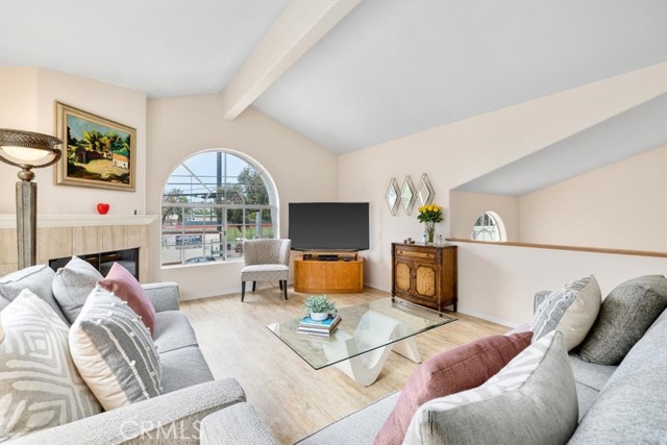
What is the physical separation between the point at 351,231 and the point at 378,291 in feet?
3.34

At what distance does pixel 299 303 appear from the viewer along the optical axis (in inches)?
167

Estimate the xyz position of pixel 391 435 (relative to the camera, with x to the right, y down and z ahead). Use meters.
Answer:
(0.15, 0.55, 0.82)

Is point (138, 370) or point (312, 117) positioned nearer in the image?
point (138, 370)

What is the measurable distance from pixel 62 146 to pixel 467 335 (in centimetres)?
448

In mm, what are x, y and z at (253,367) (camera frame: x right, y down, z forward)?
(-634, 1152, 2502)

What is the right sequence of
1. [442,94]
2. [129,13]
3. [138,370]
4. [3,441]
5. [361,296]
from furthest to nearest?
[361,296]
[442,94]
[129,13]
[138,370]
[3,441]

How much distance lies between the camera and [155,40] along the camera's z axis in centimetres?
278

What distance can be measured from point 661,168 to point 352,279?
4.21 metres

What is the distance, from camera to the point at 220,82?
4156 mm

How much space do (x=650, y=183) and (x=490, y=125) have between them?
96.6 inches

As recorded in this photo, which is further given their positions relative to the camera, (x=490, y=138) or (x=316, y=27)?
(x=490, y=138)

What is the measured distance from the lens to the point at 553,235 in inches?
194

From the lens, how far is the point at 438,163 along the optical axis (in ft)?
13.3

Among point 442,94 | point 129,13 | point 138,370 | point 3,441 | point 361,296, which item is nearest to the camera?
point 3,441

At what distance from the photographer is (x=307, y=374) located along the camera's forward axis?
92.7 inches

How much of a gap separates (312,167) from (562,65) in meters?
3.68

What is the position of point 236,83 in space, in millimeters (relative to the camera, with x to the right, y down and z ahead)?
(-1244, -1769, 4016)

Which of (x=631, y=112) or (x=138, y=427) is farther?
(x=631, y=112)

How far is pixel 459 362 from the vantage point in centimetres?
85

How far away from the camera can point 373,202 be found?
199 inches

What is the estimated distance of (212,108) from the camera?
15.0 ft

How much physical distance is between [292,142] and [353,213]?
63.1 inches
